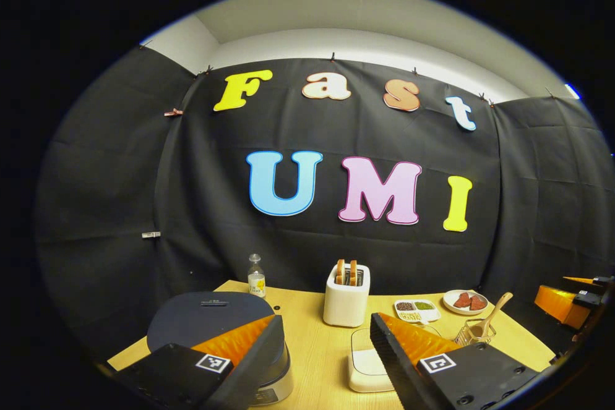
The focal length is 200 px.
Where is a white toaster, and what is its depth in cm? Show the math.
Position in the image: (346, 297)
Edge pixels: (325, 292), (367, 297)
Apparent size = √((367 - 325)² + (297 - 292)²) = 42 px
True size ≈ 11.4 cm
Distance = focal length · true size / apparent size = 200 · 11.4 / 42 = 54.3 cm
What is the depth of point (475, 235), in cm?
75.9
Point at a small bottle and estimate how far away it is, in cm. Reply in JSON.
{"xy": [255, 278], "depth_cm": 64.4}
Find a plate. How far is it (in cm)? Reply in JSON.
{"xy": [466, 302], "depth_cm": 56.6}
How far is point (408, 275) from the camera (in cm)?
80.1
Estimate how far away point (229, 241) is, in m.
0.774
